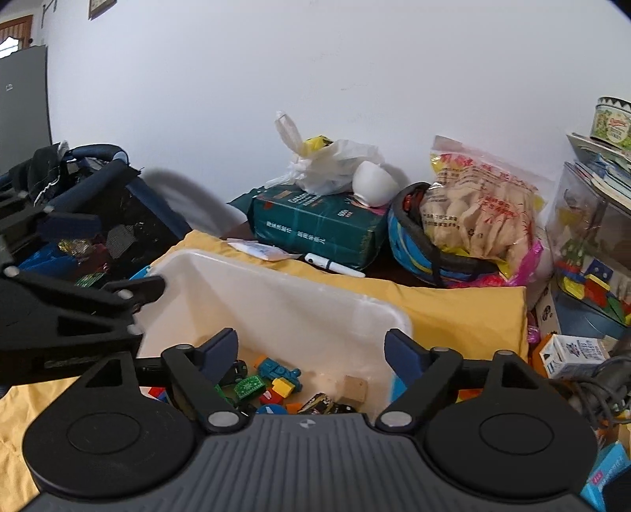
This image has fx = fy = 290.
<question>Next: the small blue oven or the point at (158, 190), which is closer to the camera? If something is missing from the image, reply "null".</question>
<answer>null</answer>
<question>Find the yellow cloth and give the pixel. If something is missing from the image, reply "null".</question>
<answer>(453, 311)</answer>
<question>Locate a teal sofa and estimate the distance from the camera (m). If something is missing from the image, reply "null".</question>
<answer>null</answer>
